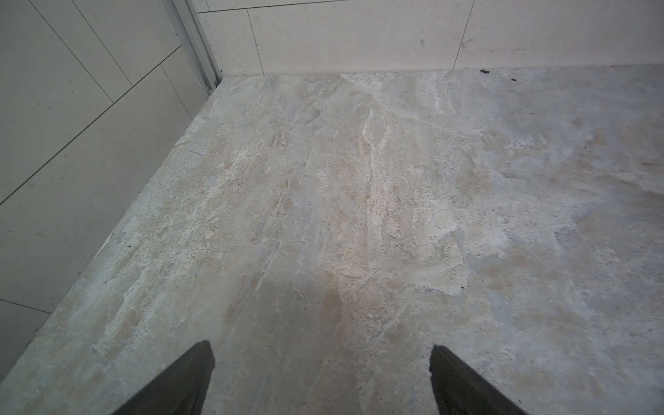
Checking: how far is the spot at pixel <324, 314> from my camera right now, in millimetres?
about 161mm

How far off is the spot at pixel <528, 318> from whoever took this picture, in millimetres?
about 147mm

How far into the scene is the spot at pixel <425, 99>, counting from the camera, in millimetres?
about 290mm

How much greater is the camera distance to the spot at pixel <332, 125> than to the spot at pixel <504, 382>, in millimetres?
about 150mm

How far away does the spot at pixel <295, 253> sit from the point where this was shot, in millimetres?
about 189mm

